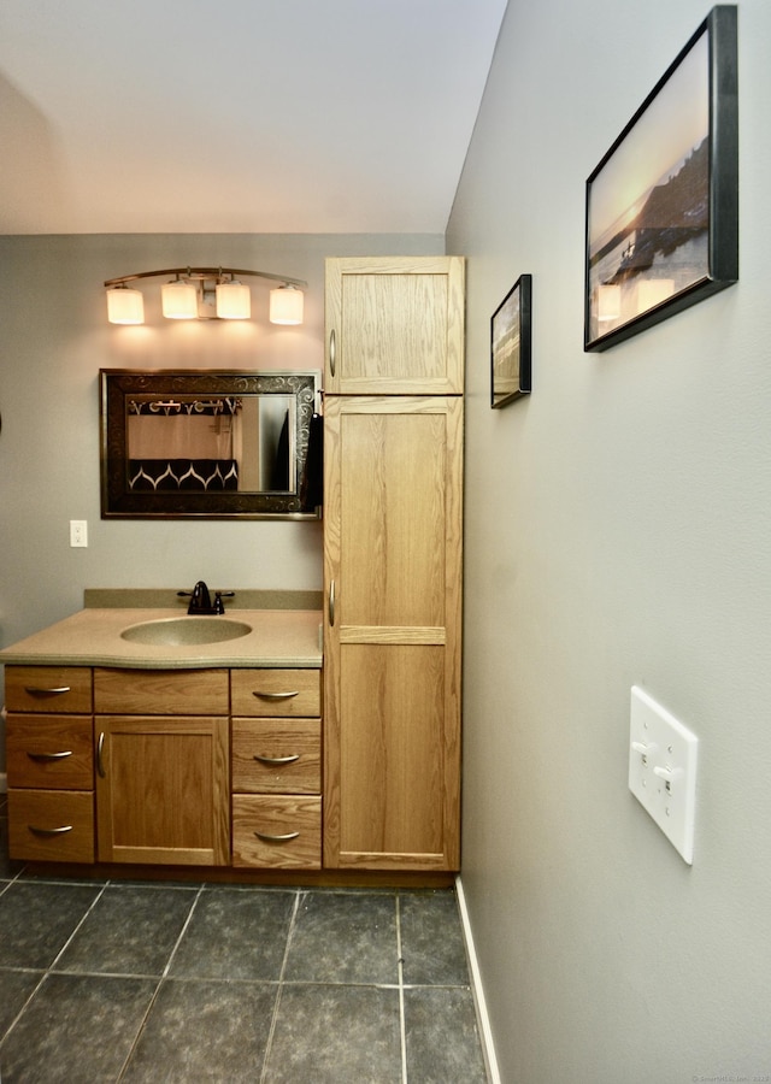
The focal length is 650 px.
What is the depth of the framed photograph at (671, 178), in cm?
61.3
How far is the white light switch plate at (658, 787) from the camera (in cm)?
65.5
